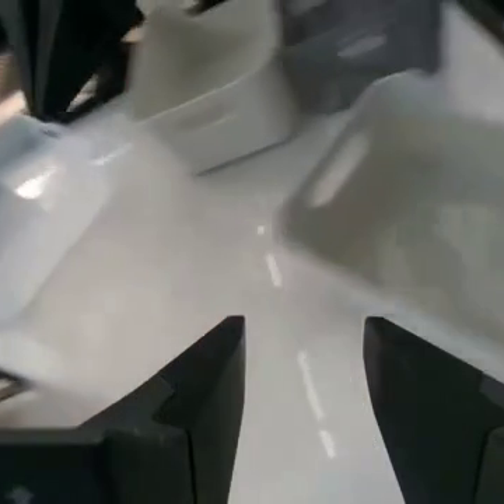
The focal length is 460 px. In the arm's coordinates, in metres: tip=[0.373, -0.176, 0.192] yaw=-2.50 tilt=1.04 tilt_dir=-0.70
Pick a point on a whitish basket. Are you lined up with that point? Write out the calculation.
Whitish basket: pixel (500, 266)
Going straight down, the gripper lands at: (406, 480)
Error right in the image ≈ 0.080 m
Error up in the image ≈ 0.114 m
Image right, in the arm's axes = (cos(yaw), sin(yaw)) = (cos(-2.50), sin(-2.50)) = (-0.801, -0.598)
Image up, in the arm's axes = (-sin(yaw), cos(yaw)) = (0.598, -0.801)
Move = error right × image right + error up × image up = 0.080 × (-0.801, -0.598) + 0.114 × (0.598, -0.801) = (0.004, -0.139) m
Goal = tip + move = (0.373, -0.176) + (0.004, -0.139) = (0.377, -0.315) m
Distance to move = √(0.004² + (-0.139)²) = 0.139 m
Lined up (within 0.02 m)? 0.139 ≥ 0.02, so no
